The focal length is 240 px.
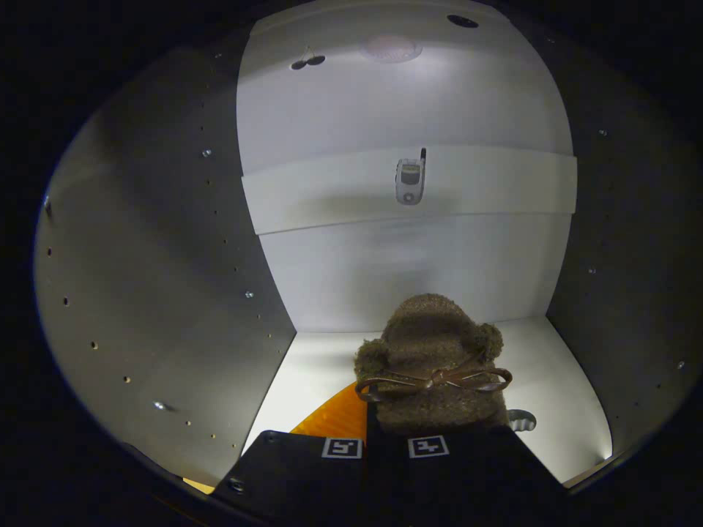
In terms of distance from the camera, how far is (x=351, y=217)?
218 millimetres

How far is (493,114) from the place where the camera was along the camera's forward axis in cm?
14.4

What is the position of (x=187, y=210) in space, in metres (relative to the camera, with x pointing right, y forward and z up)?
(-0.130, 0.152, 0.048)

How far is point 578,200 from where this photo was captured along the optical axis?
15.3 cm

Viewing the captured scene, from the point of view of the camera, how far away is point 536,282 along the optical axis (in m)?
0.213

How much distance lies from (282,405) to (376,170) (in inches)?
10.66

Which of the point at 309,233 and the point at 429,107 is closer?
the point at 429,107

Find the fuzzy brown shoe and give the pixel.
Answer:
[435, 351]

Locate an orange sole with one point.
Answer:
(336,417)

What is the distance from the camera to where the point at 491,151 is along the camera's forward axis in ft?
0.536

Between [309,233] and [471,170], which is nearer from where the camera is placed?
[471,170]

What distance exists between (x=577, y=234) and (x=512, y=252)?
3.28 inches

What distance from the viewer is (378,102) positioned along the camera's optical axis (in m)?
0.161

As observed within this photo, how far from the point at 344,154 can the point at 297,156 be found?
0.044 metres

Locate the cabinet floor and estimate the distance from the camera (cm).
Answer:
(556, 395), 12.7 cm

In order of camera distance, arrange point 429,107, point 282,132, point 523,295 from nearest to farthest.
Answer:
point 429,107 → point 282,132 → point 523,295

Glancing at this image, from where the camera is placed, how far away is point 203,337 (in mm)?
154

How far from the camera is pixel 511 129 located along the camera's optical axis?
0.147m

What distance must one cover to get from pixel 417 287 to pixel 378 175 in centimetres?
13.4

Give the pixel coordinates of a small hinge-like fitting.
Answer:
(315, 61)

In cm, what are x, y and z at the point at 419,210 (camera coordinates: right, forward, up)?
(5.9, 20.3, 5.5)
